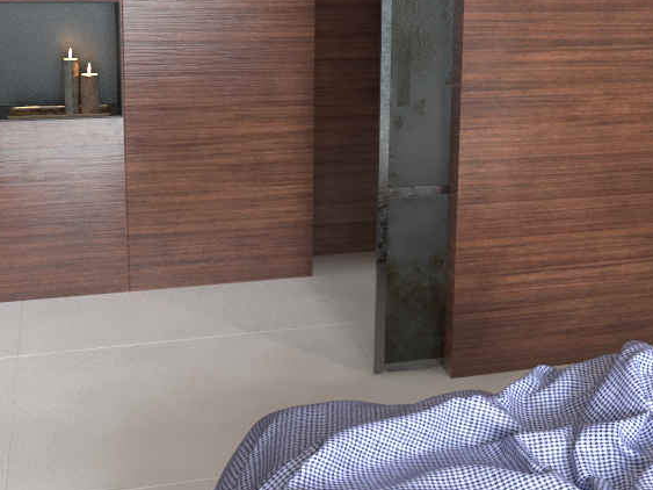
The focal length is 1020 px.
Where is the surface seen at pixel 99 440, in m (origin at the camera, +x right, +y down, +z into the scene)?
(-0.72, 0.62, 3.45)

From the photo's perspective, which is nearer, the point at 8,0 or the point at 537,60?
the point at 537,60

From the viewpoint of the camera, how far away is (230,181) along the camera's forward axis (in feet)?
15.4

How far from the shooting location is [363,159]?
5147 millimetres

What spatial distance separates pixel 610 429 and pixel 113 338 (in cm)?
251

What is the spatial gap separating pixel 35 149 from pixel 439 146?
1821 mm

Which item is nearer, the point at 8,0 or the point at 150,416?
the point at 150,416

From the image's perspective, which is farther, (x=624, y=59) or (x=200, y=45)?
(x=200, y=45)

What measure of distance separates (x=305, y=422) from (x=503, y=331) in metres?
1.62

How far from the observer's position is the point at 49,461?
333 cm

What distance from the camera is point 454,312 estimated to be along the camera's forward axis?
3.79 m

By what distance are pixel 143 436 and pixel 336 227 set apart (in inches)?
78.4

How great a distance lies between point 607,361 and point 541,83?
1348mm

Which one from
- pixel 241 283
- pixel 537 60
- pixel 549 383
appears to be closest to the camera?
pixel 549 383

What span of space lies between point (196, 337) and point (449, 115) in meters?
1.40

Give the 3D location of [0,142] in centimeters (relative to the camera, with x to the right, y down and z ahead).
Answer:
(-137, -44, 442)

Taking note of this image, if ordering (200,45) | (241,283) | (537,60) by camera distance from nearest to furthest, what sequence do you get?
(537,60), (200,45), (241,283)

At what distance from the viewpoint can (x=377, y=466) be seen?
7.33 feet

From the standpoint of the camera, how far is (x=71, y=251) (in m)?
4.63

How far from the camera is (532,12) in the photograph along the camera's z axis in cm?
352

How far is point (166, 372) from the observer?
393cm

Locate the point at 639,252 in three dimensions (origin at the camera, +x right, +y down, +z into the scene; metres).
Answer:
(1.21, 0.03, 3.91)

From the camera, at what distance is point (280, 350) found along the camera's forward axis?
4121 mm
